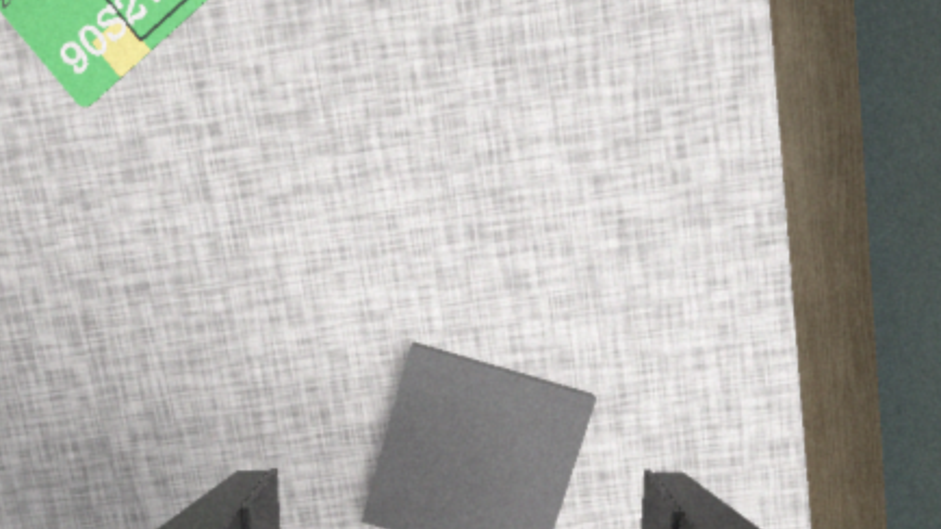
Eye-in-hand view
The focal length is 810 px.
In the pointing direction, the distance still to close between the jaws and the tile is 101 millimetres.
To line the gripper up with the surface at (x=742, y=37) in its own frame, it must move 110 millimetres up.
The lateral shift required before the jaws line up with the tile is 6 millimetres to the right.
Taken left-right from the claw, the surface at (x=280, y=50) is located 56 millimetres to the left.
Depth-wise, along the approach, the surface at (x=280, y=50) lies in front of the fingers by 115 millimetres.
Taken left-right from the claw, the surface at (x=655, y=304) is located 63 millimetres to the right.
